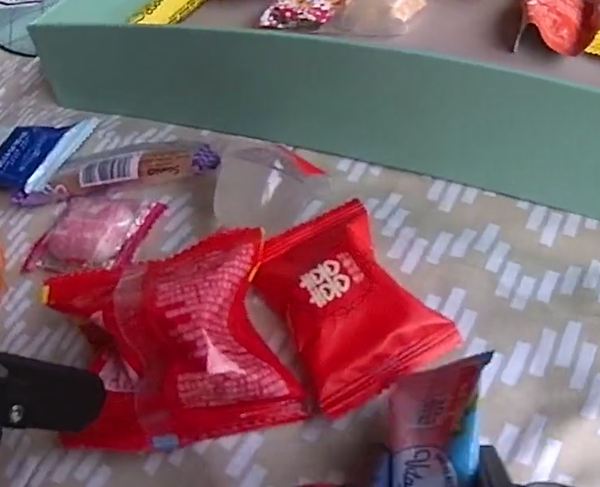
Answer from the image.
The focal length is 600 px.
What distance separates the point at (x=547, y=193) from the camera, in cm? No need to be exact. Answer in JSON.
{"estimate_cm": 22}
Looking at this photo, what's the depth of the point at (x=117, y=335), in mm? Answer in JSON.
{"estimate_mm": 182}
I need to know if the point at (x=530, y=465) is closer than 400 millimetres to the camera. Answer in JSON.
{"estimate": true}
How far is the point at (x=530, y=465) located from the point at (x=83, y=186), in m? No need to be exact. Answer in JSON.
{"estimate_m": 0.22}
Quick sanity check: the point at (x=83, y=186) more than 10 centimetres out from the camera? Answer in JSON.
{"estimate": true}
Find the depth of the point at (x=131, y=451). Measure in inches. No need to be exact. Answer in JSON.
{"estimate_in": 7}
